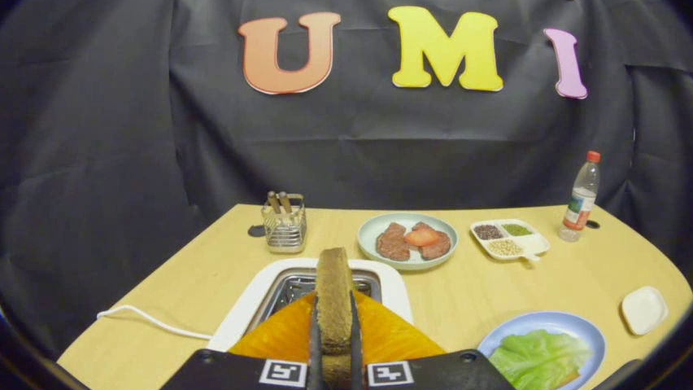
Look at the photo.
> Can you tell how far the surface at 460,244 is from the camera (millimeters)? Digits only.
513
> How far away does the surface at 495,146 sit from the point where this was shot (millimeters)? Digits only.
716
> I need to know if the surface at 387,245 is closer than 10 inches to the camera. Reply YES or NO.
NO.
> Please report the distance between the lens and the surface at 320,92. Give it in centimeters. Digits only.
70.5
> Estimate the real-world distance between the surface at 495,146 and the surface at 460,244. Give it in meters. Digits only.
0.421
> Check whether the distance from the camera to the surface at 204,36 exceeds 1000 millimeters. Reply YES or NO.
NO.
